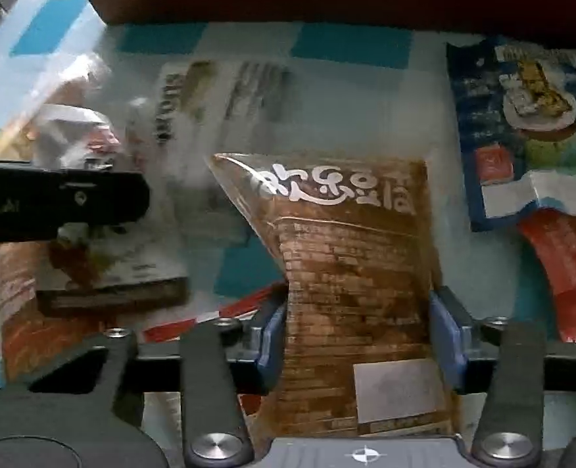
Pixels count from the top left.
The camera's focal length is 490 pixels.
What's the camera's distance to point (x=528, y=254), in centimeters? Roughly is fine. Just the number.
16
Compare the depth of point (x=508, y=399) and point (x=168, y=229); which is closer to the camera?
point (x=508, y=399)
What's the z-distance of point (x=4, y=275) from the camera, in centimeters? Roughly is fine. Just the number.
20
